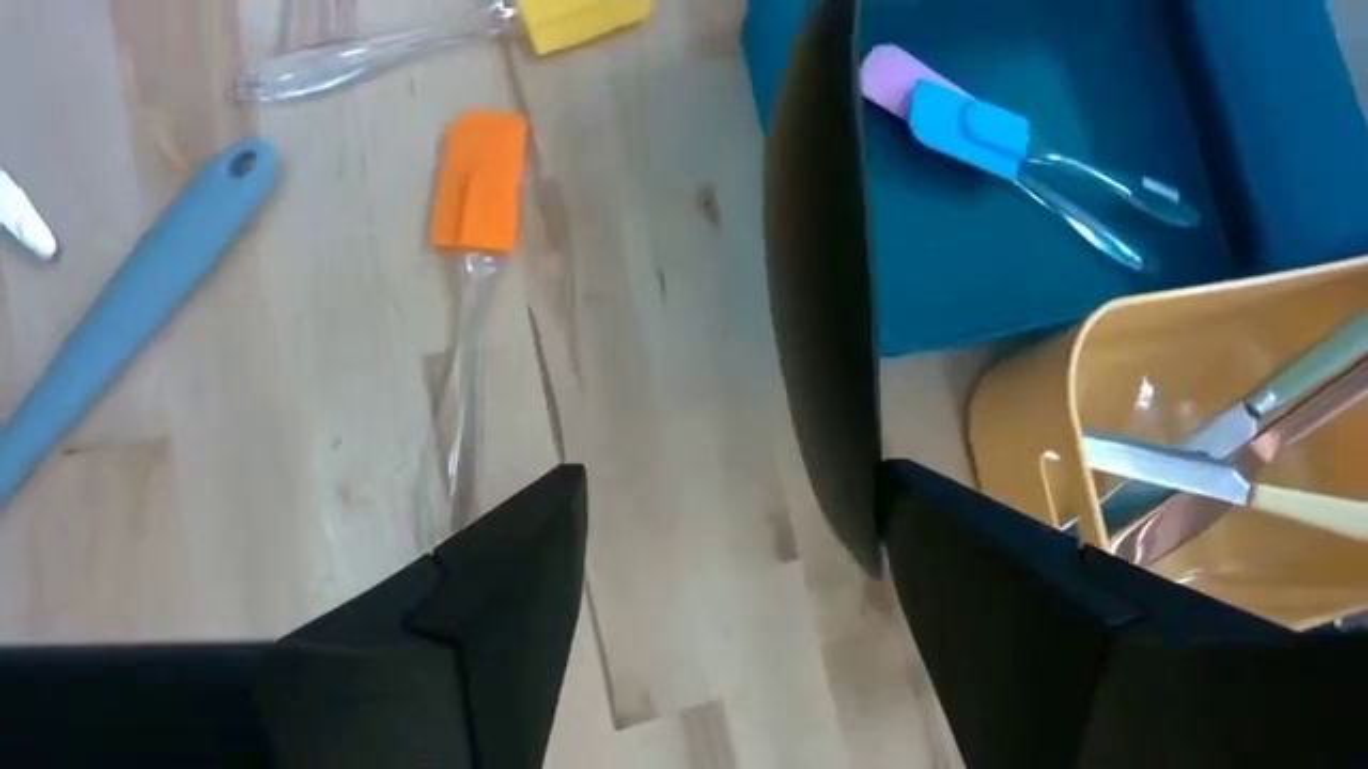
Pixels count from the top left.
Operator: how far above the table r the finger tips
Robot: The drop is 7 inches.
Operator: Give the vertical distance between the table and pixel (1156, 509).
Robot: Its height is 1 inch.
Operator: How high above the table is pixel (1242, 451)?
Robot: Its height is 2 inches.
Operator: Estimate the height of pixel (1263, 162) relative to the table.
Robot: Its height is 1 inch.
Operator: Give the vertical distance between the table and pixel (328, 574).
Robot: It's 0 inches up.
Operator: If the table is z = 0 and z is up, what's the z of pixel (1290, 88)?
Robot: Its height is 2 inches.
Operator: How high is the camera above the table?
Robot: It's 11 inches up.
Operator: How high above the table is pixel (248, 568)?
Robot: Its height is 0 inches.
